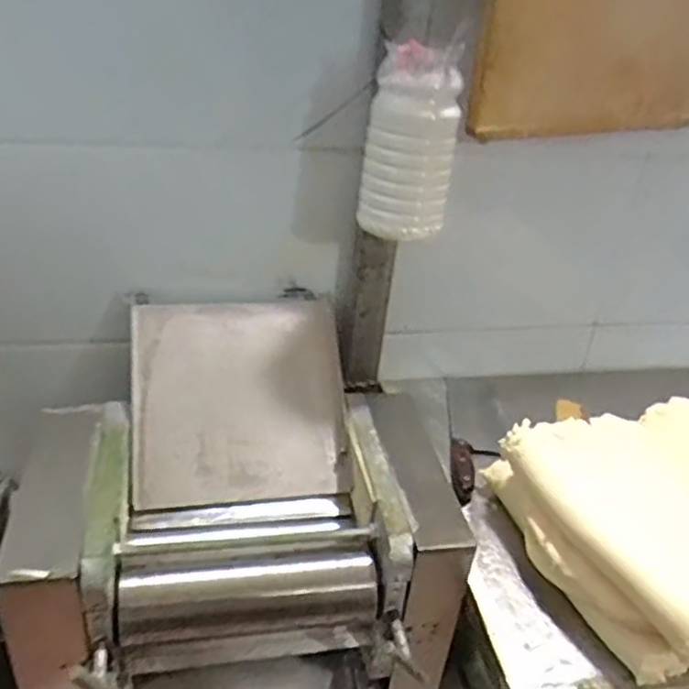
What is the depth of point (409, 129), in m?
0.841
